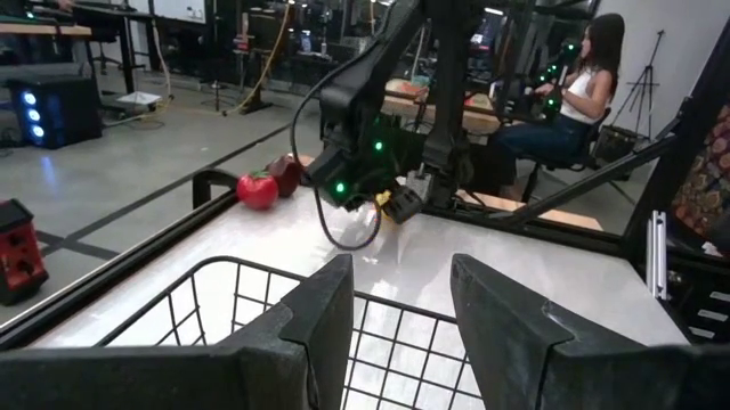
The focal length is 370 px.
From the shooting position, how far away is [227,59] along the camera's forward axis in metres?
4.402

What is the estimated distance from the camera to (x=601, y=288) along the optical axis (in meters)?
0.588

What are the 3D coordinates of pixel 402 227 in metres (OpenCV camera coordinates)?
(0.061, 0.034, 0.677)

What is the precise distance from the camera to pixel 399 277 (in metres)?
0.544

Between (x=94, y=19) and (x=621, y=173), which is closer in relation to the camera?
(x=621, y=173)

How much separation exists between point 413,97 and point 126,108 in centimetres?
289.2

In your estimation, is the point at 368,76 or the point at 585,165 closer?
the point at 368,76

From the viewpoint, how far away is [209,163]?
9.265 feet

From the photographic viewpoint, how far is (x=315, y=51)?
379.0 cm

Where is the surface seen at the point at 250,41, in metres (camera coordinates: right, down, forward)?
(-1.210, -1.709, 3.747)

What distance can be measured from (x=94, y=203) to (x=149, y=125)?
156.3 cm

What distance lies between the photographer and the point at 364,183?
1.766 feet

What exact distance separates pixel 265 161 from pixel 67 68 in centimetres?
161.6

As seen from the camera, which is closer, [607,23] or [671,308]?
[671,308]

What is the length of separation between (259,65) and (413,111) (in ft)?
9.602

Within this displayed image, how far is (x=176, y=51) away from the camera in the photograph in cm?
450.3

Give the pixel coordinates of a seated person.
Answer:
[576,79]

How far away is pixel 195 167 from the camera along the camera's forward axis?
8.881 feet
